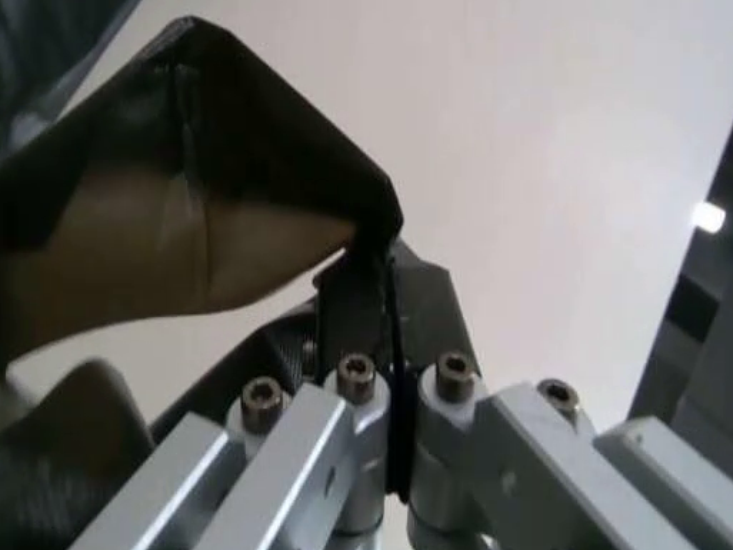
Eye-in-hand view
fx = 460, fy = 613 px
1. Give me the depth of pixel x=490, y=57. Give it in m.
0.541 m
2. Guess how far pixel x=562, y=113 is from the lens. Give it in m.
0.684 m
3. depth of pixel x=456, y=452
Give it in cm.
8.9 cm
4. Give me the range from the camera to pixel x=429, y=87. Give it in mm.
499 mm
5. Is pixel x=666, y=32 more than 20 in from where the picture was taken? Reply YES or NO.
YES
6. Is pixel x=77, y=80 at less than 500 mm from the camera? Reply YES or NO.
YES
